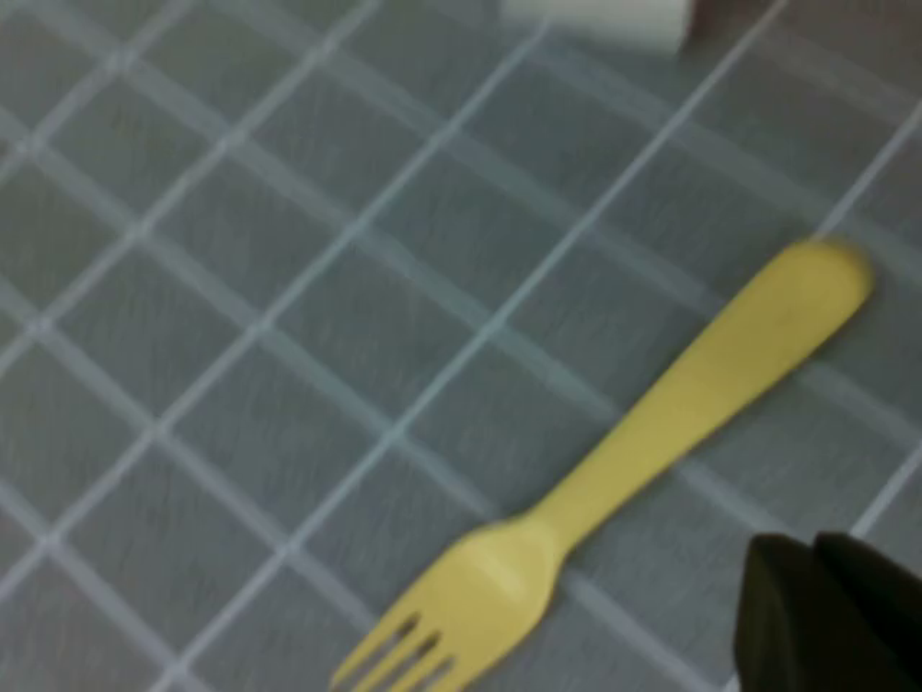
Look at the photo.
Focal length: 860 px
**open gripper how much for the fork handle at [804, 294]? Give it in cm. Format: JSON**
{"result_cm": 1.7}

**distance from camera to the fork handle at [804, 294]? Give it in cm. Format: JSON**
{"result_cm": 20.2}

**longest dimension the fork handle at [804, 294]
Give it in cm. Format: JSON**
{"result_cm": 9.7}

